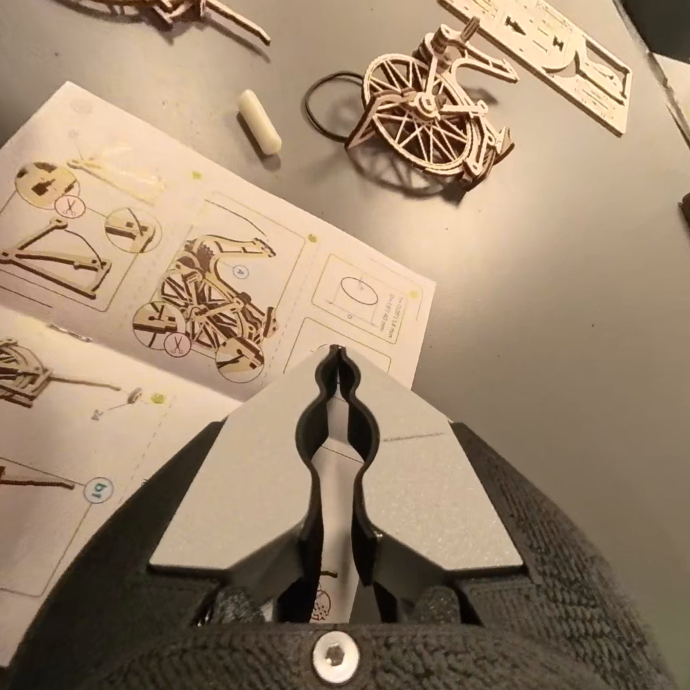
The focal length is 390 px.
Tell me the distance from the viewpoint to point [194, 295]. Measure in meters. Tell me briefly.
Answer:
It's 0.150 metres away.
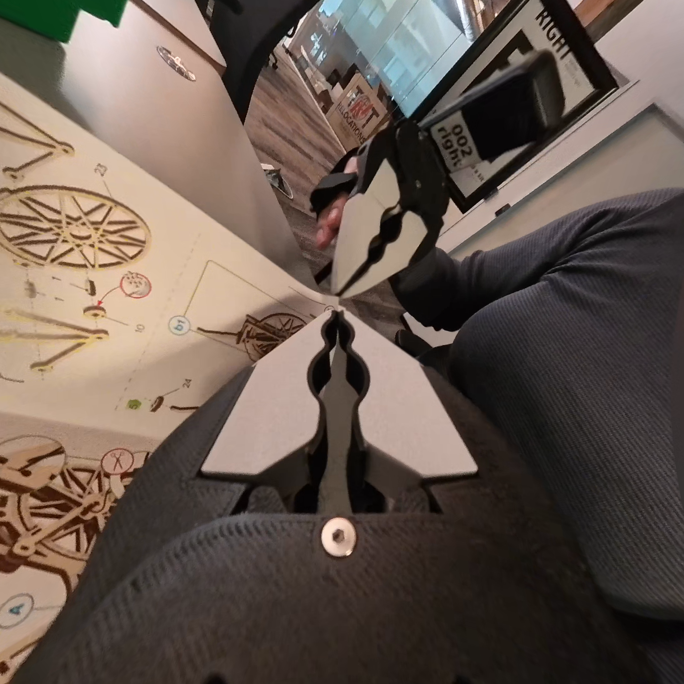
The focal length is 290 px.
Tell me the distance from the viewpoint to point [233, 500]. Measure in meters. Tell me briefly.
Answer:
It's 0.059 metres away.
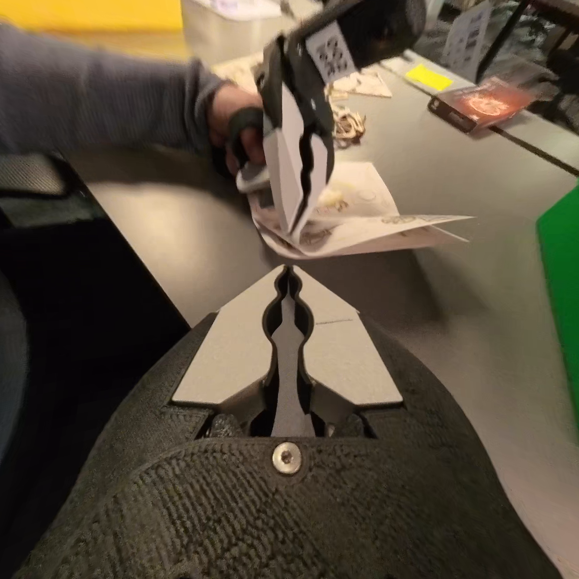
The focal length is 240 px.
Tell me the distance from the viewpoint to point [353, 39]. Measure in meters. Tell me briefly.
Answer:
It's 0.178 metres away.
